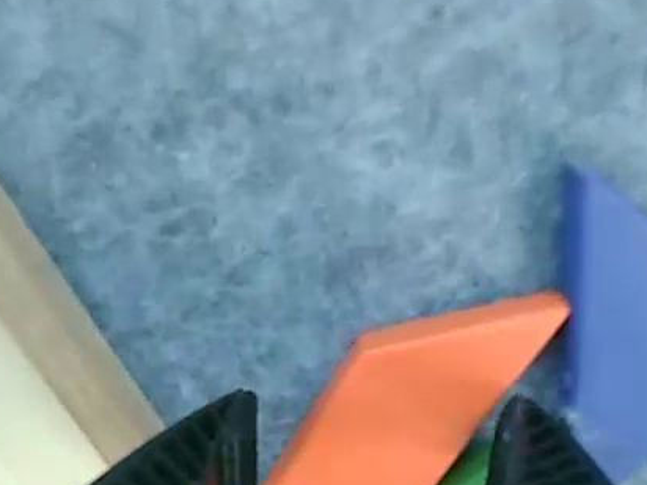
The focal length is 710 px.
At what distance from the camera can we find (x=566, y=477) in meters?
0.10

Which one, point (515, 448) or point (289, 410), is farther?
point (289, 410)

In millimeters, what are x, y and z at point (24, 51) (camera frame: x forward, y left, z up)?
(113, 48, 30)

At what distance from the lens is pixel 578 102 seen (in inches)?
4.46

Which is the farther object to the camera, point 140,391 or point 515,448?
point 140,391

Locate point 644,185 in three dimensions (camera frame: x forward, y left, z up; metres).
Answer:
(0.117, -0.052, 0.009)

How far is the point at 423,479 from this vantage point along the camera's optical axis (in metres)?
0.12

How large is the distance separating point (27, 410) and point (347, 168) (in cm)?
7.5

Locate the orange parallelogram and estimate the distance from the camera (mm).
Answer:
(407, 405), 120 mm

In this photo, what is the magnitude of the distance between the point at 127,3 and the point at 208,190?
1.23 inches

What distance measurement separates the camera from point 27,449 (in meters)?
0.13

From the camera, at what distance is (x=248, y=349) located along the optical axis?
0.13 m

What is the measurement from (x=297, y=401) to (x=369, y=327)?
0.02 m

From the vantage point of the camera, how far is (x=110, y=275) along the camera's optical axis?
125 millimetres

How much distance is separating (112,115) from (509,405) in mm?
80

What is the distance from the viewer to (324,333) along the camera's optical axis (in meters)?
0.13

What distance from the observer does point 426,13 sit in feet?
0.36

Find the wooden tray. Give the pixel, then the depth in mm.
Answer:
(16, 261), 115 mm
